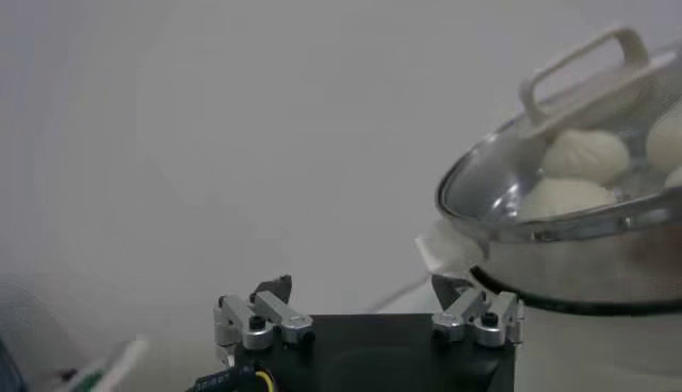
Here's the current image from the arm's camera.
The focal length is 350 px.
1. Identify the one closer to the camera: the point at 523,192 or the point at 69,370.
The point at 523,192.
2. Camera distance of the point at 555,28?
54.0 centimeters.
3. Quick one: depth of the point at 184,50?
55.5 centimeters.
